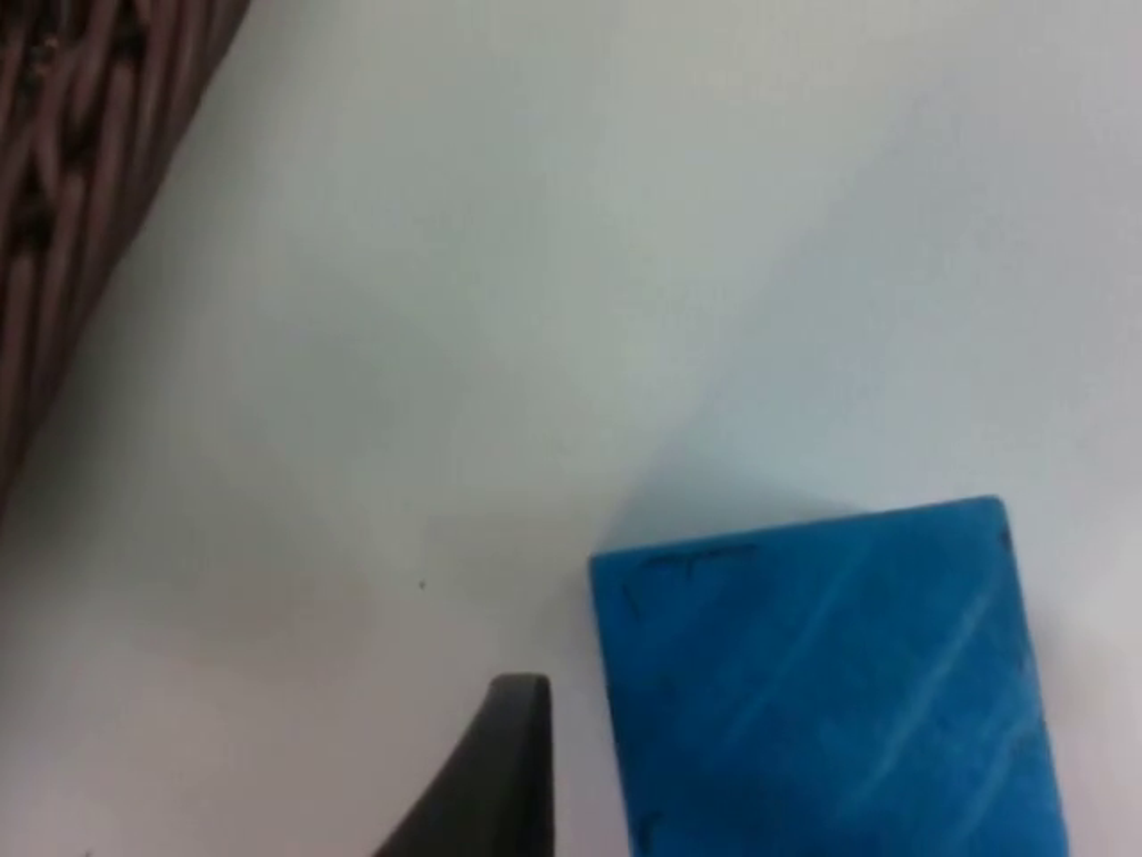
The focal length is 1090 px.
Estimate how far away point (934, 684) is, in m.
0.123
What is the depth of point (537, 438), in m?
0.173
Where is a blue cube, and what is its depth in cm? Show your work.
Pixel: (832, 686)
Opposite edges: (615, 735), (1037, 675)
Apparent size = √((1037 − 615)² + (735 − 675)²) = 426 px
Physical size ≈ 4.7 cm
Distance from the camera = focal length × physical size / apparent size = 1090 × 4.7 / 426 = 12.0 cm
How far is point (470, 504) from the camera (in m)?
0.172
